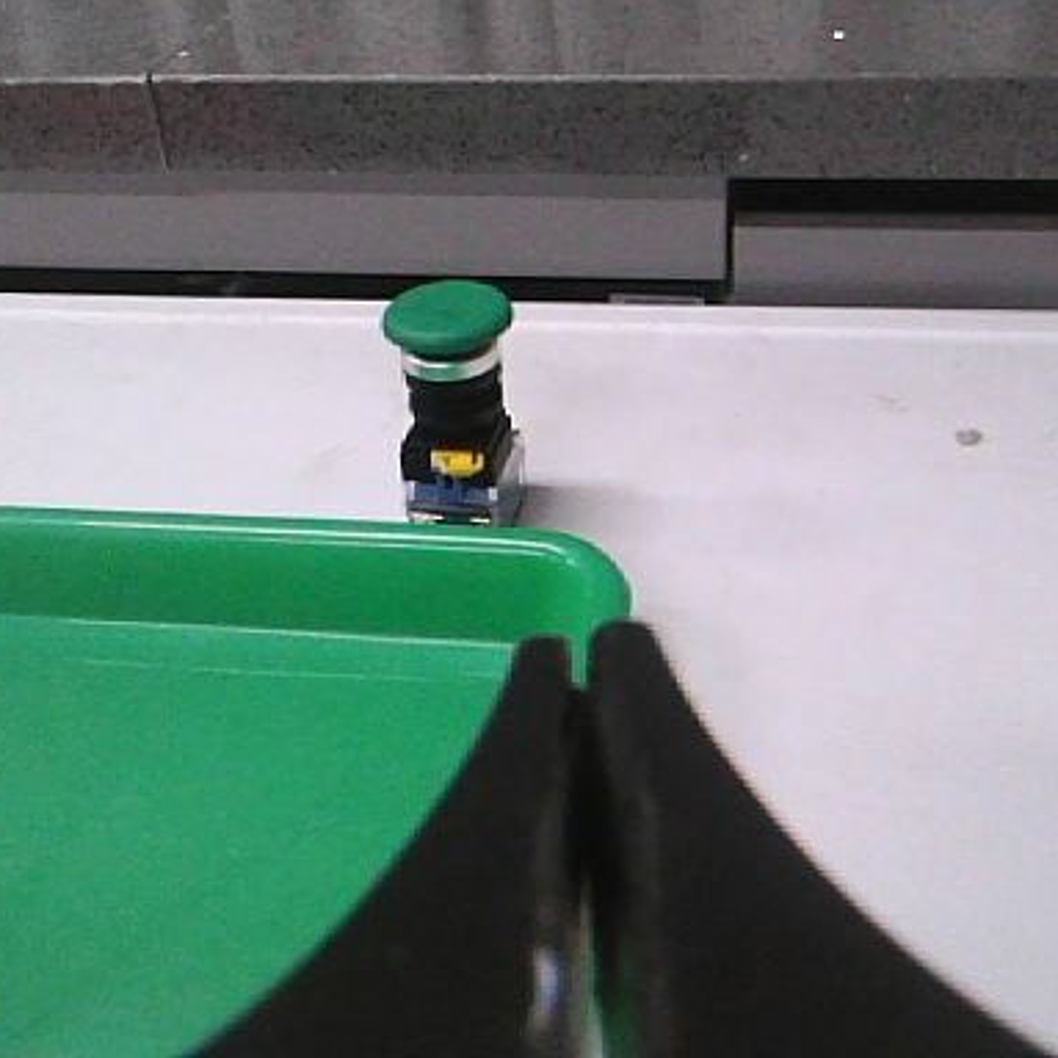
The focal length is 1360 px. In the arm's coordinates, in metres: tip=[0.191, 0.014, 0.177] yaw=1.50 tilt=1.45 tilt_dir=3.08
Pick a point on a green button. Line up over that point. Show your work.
Green button: pixel (448, 319)
Spot straight below the gripper: below the image
Error right in the image ≈ -0.045 m
Error up in the image ≈ 0.262 m
Image right, in the arm's axes = (cos(yaw), sin(yaw)) = (cos(1.50), sin(1.50)) = (0.071, 0.997)
Image up, in the arm's axes = (-sin(yaw), cos(yaw)) = (-0.997, 0.071)
Move = error right × image right + error up × image up = -0.045 × (0.071, 0.997) + 0.262 × (-0.997, 0.071) = (-0.264, -0.026) m
Target = tip + move = (0.191, 0.014) + (-0.264, -0.026) = (-0.073, -0.012) m
Length of the move = √((-0.264)² + (-0.026)²) = 0.265 m
Already lined up (within 0.02 m)? 0.265 ≥ 0.02, so no
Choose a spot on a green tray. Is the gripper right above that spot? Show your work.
Green tray: pixel (48, 774)
Spot straight below the gripper: below the image
Error right in the image ≈ -0.145 m
Error up in the image ≈ 0.170 m
Image right, in the arm's axes = (cos(yaw), sin(yaw)) = (cos(1.50), sin(1.50)) = (0.071, 0.997)
Image up, in the arm's axes = (-sin(yaw), cos(yaw)) = (-0.997, 0.071)
Move = error right × image right + error up × image up = -0.145 × (0.071, 0.997) + 0.170 × (-0.997, 0.071) = (-0.180, -0.132) m
Target = tip + move = (0.191, 0.014) + (-0.180, -0.132) = (0.011, -0.118) m
Length of the move = √((-0.180)² + (-0.132)²) = 0.223 m
Lined up (within 0.02 m)? 0.223 ≥ 0.02, so no
